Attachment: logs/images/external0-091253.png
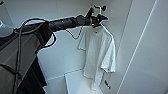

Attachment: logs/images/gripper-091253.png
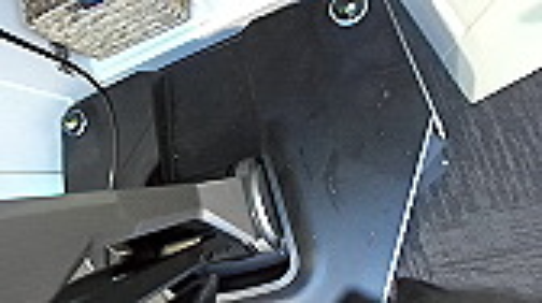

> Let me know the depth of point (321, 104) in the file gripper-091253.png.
About 413 mm.
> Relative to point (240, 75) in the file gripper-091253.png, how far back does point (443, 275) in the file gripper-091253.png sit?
About 100 mm.
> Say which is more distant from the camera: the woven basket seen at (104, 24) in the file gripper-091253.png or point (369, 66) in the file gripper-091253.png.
The woven basket seen at (104, 24) in the file gripper-091253.png.
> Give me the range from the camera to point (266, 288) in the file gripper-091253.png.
About 372 mm.
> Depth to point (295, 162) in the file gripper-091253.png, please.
About 410 mm.
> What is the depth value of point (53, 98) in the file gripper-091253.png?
About 613 mm.
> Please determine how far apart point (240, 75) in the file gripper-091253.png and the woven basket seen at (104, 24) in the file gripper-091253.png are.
About 374 mm.
